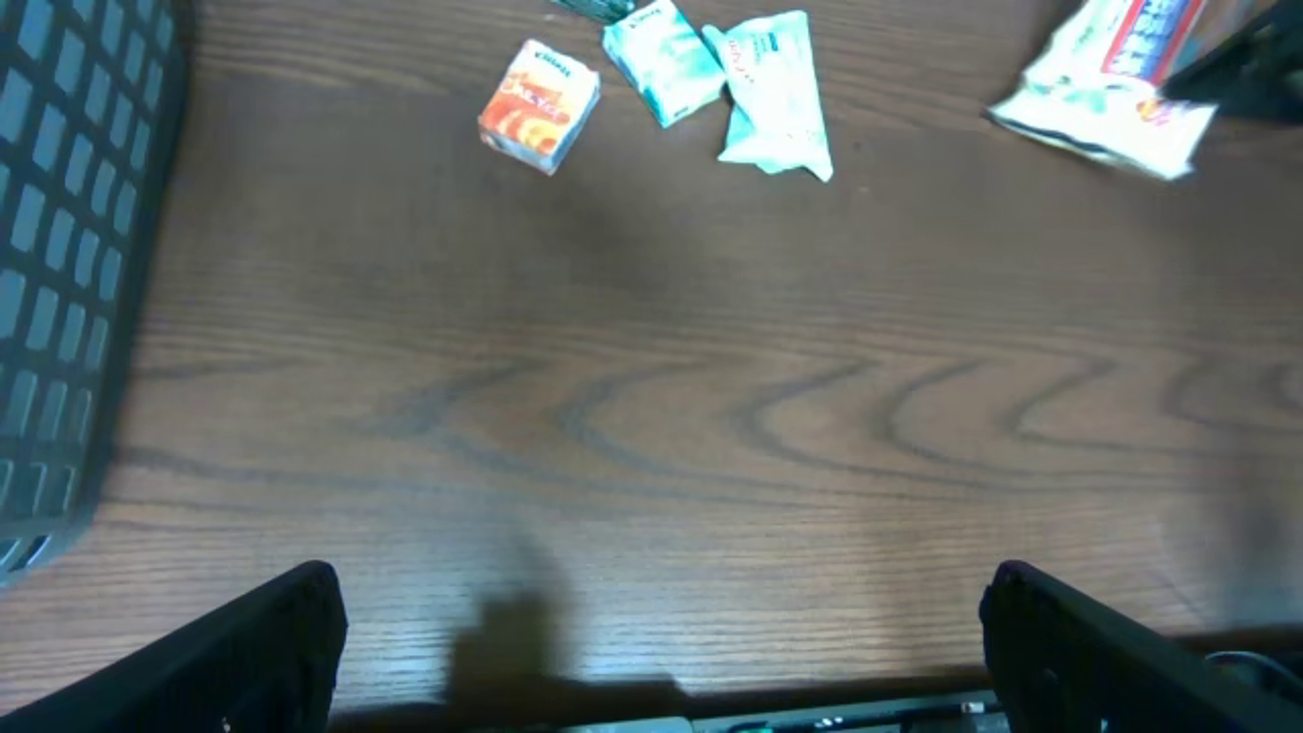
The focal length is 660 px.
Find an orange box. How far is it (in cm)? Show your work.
Pixel: (550, 90)
Endpoints: (501, 84), (580, 130)
Size in pixels = sqrt((580 - 501)^2 + (130 - 84)^2) = 91 px
True size ≈ 5.6 cm
Depth = focal length * true size / size in pixels = 660 * 5.6 / 91 = 40.6 cm
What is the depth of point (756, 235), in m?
0.46
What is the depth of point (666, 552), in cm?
40.1
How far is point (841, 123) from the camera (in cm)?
48.8
